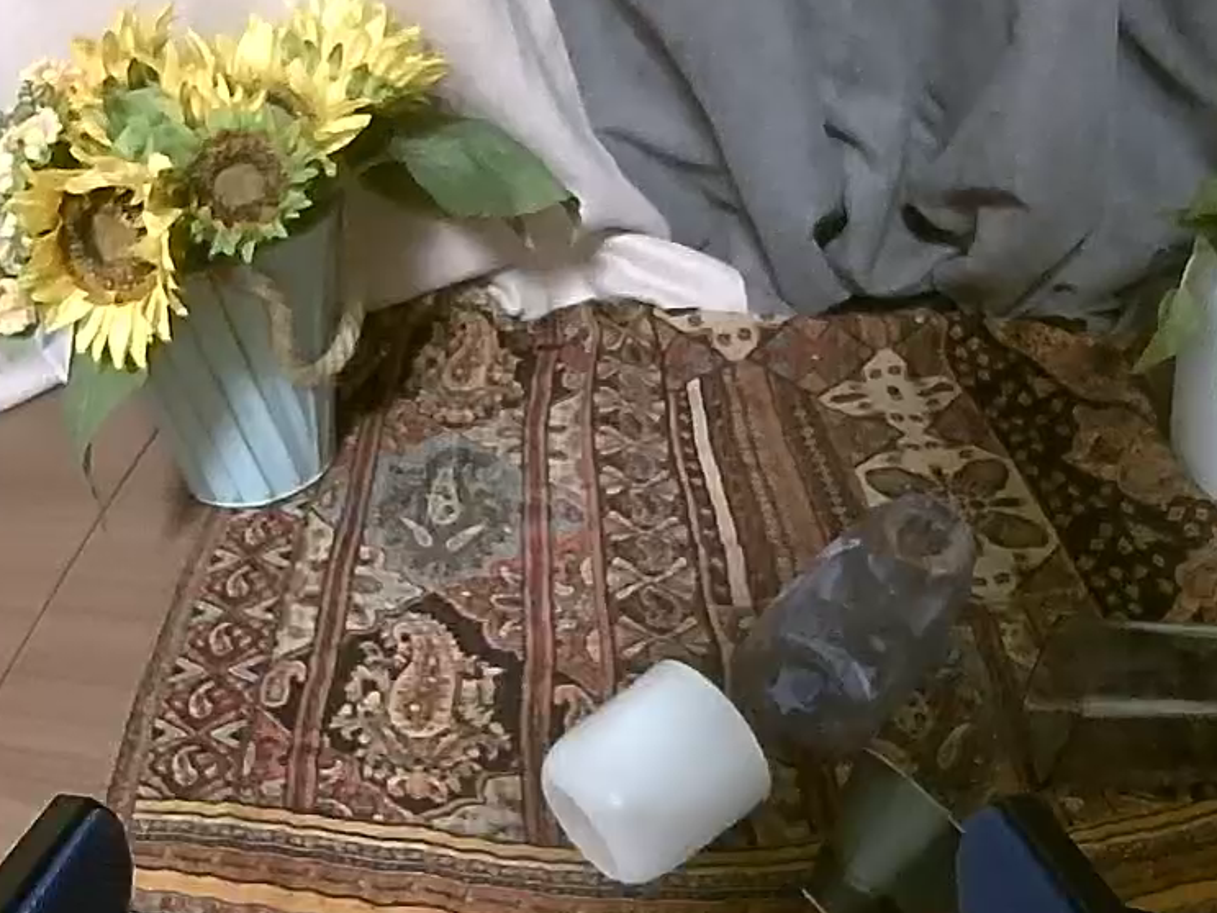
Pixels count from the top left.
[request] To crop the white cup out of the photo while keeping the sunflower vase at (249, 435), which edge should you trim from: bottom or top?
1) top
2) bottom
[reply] 2
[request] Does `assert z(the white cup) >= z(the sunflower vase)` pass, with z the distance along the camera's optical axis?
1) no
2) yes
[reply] 1
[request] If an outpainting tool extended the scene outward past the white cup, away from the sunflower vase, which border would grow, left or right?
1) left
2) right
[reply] 2
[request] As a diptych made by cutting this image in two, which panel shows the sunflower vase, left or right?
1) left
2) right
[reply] 1
